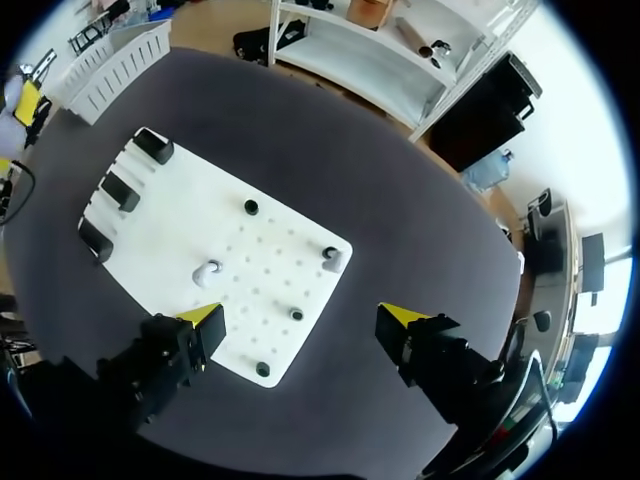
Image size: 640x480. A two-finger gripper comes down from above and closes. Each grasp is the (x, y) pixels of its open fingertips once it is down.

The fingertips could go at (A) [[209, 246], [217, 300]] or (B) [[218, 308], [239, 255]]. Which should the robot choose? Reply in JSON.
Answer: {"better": "A", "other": "slips"}

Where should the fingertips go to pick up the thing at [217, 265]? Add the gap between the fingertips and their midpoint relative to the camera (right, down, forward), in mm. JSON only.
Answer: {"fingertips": [[194, 263], [228, 281]], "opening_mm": 34, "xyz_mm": [-81, 33, 162]}

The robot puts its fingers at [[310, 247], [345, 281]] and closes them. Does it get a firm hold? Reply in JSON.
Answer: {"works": true}

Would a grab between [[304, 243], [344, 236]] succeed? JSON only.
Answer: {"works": false, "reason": "slips"}

